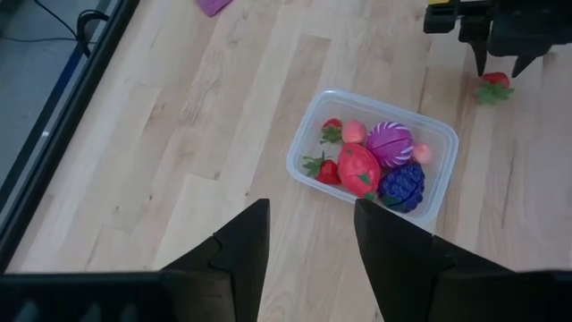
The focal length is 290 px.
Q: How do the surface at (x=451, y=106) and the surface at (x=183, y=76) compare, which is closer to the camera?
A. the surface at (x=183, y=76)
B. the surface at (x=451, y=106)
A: B.
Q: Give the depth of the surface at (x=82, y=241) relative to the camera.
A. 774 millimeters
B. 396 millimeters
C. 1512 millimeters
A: B.
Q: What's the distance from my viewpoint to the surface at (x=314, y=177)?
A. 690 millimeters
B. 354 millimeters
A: B.
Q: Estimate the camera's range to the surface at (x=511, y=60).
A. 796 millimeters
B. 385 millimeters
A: B.
